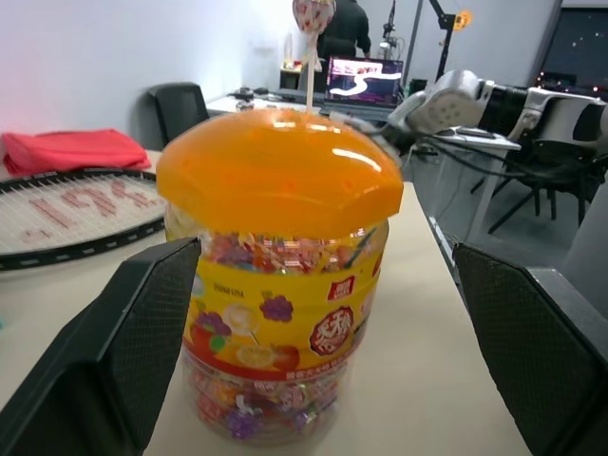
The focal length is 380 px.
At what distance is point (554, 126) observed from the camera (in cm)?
36.9

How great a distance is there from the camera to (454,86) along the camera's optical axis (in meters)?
0.395

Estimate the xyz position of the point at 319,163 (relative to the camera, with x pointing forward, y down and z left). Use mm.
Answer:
(165, -28, -8)

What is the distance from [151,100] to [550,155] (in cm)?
106.7

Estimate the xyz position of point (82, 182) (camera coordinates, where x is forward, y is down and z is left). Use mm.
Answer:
(602, -74, 353)

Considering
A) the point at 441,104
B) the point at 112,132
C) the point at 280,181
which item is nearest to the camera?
the point at 280,181

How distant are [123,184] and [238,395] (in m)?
0.513

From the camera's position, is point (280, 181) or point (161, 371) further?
point (280, 181)

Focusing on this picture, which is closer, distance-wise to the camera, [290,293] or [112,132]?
[290,293]

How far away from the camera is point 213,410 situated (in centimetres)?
22.8

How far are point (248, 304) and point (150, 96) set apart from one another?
1.110 metres

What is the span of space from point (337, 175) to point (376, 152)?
0.114 feet

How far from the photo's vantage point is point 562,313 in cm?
6.3

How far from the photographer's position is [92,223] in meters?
0.488

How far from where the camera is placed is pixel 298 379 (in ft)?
0.659

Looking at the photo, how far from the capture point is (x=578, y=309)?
0.209 ft

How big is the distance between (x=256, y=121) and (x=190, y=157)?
3.5cm

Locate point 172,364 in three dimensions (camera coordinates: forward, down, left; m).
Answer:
(0.082, 0.030, 0.028)

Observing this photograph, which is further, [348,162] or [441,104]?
[441,104]

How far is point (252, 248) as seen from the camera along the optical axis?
0.164 meters

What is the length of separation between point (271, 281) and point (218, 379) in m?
0.077

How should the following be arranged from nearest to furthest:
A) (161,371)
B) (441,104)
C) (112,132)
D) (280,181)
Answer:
1. (161,371)
2. (280,181)
3. (441,104)
4. (112,132)

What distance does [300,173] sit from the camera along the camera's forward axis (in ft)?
0.526
